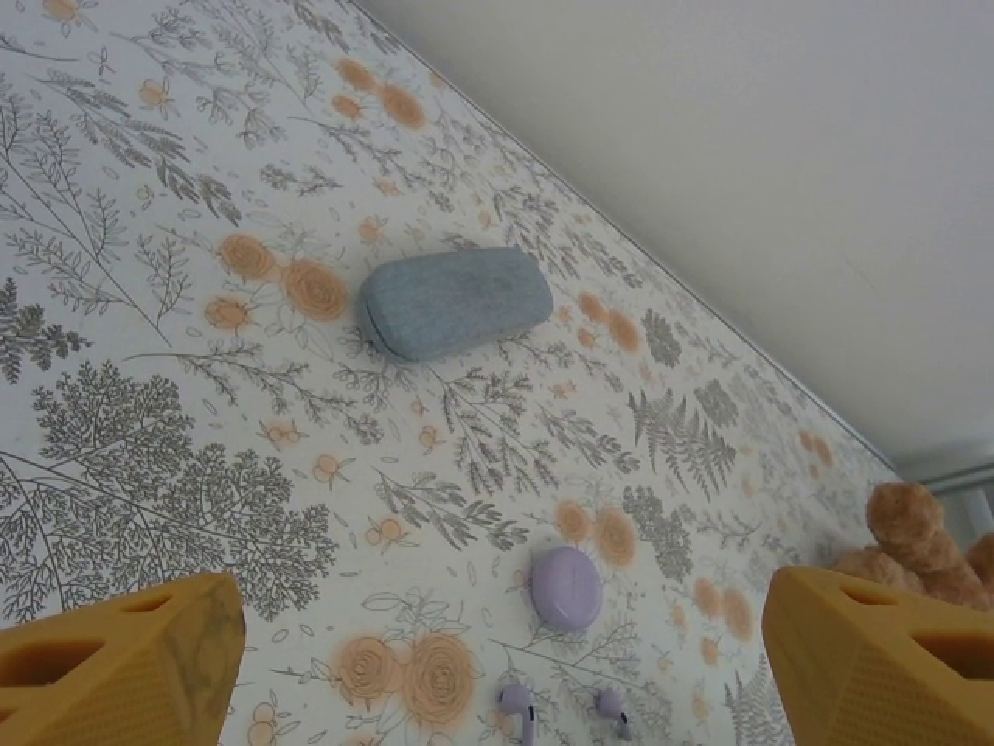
Query: Which half of the photo, left or right, would you crop off to keep the brown teddy bear?
Result: left
Query: If you stood in front of the camera looking at it, would the brown teddy bear be on your right?
Result: no
